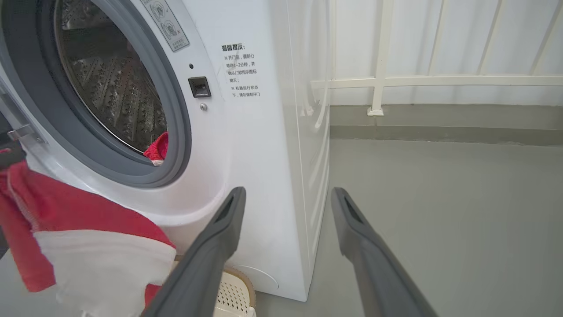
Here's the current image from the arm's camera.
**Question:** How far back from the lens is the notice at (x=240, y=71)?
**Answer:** 201 millimeters

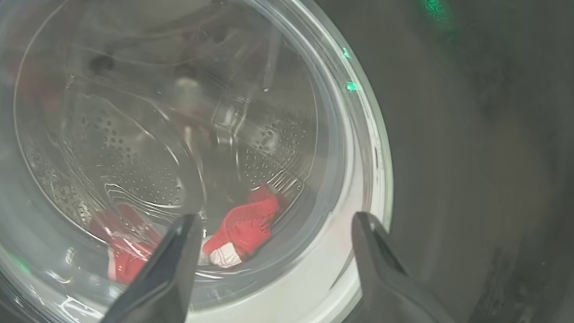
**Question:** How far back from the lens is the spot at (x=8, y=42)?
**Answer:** 286 millimeters

